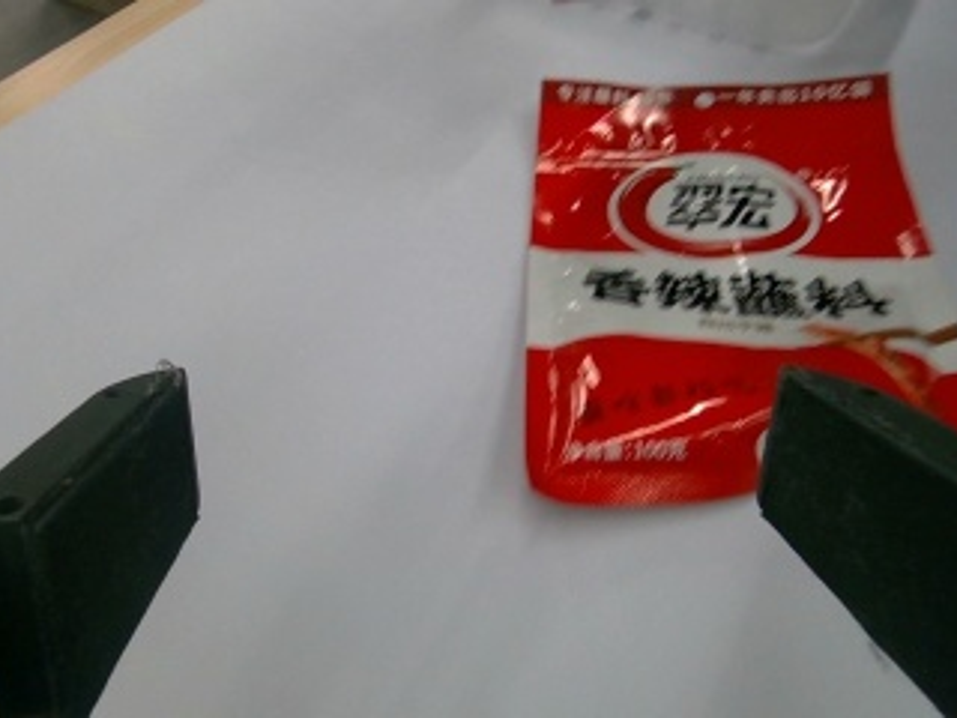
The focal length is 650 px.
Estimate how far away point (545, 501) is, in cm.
21.7
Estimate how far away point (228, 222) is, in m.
0.310
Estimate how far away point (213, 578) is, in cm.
21.1
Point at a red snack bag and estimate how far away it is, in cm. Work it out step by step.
Position in the image: (731, 249)
Opposite edges: (527, 294), (943, 286)
Size in the image = √((943 - 527)² + (294 - 286)²) = 416 px
True size ≈ 15.7 cm
Depth = focal length · true size / size in the image = 650 · 15.7 / 416 = 24.5 cm
